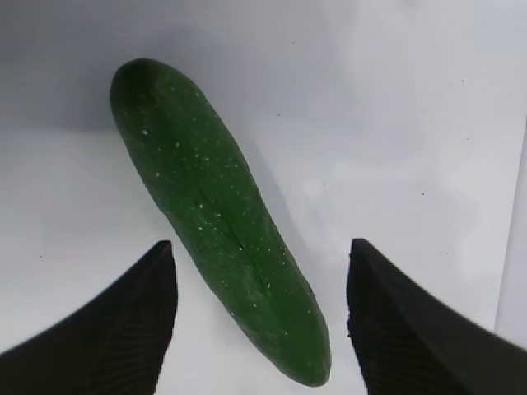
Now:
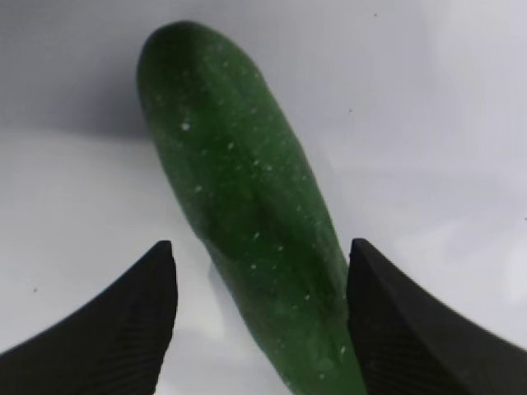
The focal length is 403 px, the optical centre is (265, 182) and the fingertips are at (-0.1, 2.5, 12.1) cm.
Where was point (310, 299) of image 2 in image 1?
[243, 250]
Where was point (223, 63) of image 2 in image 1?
[170, 88]
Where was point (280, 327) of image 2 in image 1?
[223, 271]
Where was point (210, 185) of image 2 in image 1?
[165, 172]
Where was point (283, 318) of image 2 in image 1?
[224, 264]
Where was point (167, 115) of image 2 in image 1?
[131, 124]
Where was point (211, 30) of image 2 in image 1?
[161, 65]
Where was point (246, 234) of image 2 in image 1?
[193, 206]
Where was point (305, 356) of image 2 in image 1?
[241, 291]
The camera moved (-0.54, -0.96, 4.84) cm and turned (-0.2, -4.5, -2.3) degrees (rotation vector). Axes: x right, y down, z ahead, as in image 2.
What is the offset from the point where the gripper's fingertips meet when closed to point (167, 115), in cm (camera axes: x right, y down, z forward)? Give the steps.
Same point in image 1: (131, 124)
Lens distortion: too large to triangulate
Estimated depth: about 11.3 cm
Right of the camera = (x - centre x) * depth / focal length = (167 - 265) * 11.3 / 403 = -2.7 cm
Down from the camera = (y - centre y) * depth / focal length = (115 - 182) * 11.3 / 403 = -1.9 cm
From the fingertips = (right, down, depth) - fingertips = (-2.7, -1.9, 11.3) - (-0.1, 2.5, 12.1) = (-2.6, -4.4, -0.8) cm
Is that point where the fingertips would close? no
